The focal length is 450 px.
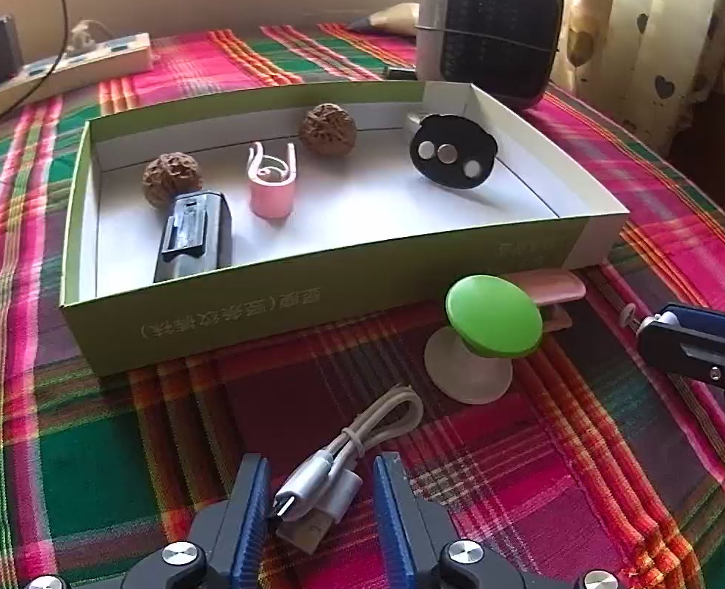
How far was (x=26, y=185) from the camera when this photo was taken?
210mm

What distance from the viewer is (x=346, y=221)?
0.21 metres

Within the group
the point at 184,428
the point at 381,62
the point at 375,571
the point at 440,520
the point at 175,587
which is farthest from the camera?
the point at 381,62

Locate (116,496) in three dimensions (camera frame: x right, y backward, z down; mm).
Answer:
(-72, -109, 58)

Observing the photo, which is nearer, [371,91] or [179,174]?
[179,174]

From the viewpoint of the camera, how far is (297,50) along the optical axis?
1.379 feet

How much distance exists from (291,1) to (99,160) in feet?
1.54

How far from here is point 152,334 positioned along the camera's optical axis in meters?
0.13

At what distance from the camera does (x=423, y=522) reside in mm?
83

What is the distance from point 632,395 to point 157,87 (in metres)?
0.38

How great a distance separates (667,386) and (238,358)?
0.18m

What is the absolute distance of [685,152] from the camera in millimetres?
822

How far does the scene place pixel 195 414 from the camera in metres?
0.13

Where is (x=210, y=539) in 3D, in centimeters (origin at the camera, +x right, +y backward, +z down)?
(-2.9, -7.4, 4.7)

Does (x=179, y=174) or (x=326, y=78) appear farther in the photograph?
(x=326, y=78)

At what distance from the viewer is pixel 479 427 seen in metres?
0.14

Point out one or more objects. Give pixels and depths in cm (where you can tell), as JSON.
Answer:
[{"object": "green-topped holder", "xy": [492, 315], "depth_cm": 13.9}, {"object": "pink clip", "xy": [272, 183], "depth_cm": 19.2}, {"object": "short white USB cable", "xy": [382, 419]}]

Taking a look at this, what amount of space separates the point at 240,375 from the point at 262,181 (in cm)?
9.0
